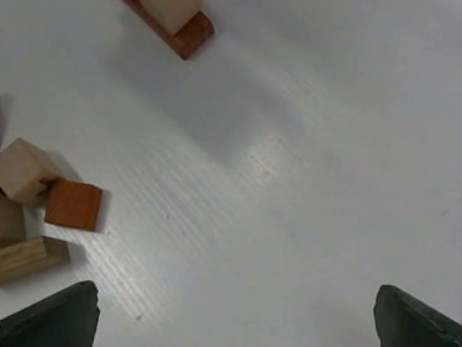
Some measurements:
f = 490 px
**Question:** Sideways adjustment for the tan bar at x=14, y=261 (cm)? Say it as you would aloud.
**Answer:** left fourteen centimetres

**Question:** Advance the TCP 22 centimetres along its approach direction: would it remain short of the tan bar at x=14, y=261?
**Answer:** no

